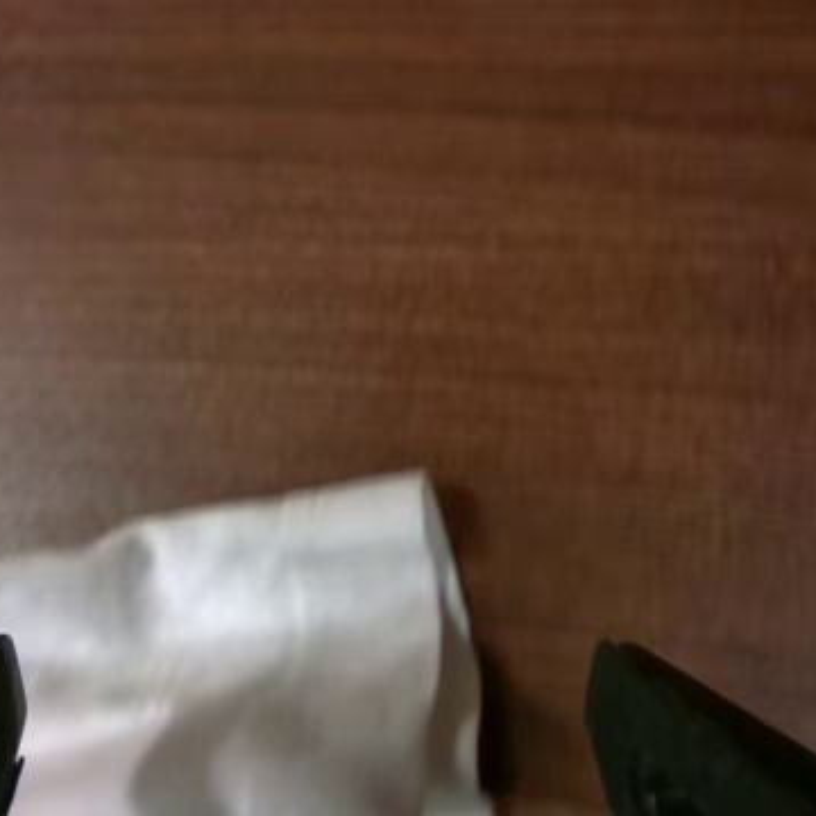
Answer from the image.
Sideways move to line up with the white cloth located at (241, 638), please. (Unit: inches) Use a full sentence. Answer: The left-right offset of the white cloth located at (241, 638) with respect to the end effector is 0.6 in left.
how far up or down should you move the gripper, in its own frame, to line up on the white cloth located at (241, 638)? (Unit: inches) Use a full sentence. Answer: The up/down move of the end effector in its own frame that lines it up with the white cloth located at (241, 638) is 0.9 in down.
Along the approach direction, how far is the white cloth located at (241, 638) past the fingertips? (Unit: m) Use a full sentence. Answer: The approach-axis offset between the TCP and the white cloth located at (241, 638) is 0.032 m.
